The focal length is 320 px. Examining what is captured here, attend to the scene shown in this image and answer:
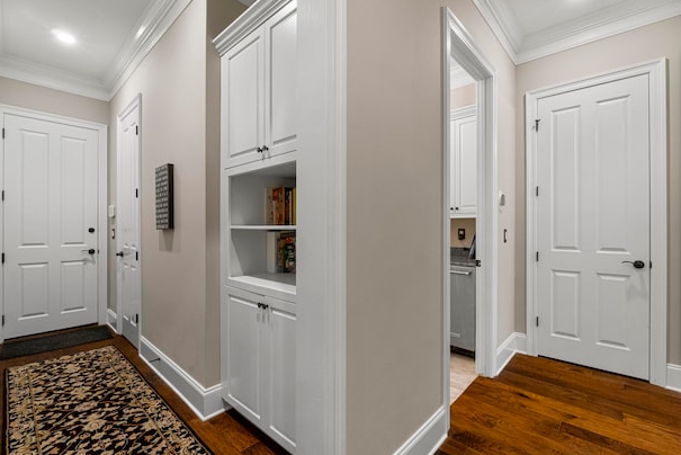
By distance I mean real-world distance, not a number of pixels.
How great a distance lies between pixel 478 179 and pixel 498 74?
33.8 inches

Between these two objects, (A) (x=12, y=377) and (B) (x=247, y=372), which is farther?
(A) (x=12, y=377)

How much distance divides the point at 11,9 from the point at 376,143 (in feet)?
10.8

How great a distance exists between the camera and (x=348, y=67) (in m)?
1.19

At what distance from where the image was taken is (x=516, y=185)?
116 inches

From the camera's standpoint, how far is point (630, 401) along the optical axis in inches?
83.9

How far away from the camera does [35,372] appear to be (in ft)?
8.19

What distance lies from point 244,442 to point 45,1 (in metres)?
3.44

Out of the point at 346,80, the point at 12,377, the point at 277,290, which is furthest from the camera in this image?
the point at 12,377

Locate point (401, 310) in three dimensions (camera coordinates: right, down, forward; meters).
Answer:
(0.28, 0.38, 1.46)

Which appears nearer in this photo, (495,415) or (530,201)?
(495,415)

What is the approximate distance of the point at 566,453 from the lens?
5.36 feet

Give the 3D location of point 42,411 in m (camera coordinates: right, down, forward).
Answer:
(-1.87, 1.15, 1.96)

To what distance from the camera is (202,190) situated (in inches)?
77.3

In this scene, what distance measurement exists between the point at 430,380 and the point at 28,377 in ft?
9.79

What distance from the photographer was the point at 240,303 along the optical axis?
179 cm

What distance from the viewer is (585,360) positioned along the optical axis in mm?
2641

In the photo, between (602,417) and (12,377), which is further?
(12,377)

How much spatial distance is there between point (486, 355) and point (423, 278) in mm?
1306

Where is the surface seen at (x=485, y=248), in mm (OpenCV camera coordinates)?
(1113, 160, 2424)

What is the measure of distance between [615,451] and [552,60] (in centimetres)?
292

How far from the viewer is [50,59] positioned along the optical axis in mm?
3232

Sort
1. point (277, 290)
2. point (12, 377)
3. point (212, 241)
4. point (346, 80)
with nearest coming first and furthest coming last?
point (346, 80) < point (277, 290) < point (212, 241) < point (12, 377)
